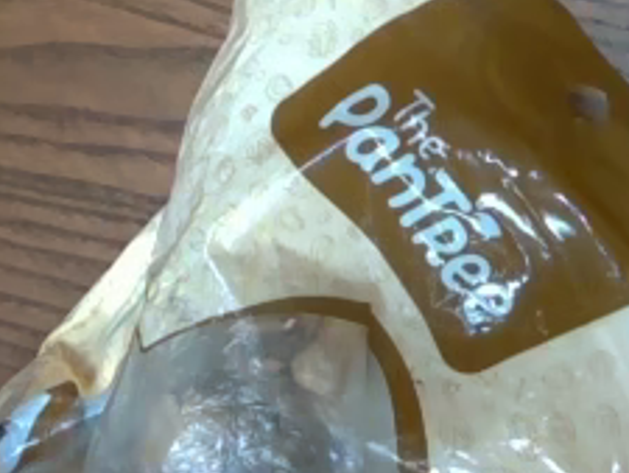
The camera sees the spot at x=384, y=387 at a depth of 7.1 inches.
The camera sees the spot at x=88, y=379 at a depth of 8.7 inches.
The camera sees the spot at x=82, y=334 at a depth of 9.4 inches.
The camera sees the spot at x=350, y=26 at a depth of 7.1 inches.
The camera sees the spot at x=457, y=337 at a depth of 7.0 inches.
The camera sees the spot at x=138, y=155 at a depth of 9.5 inches.
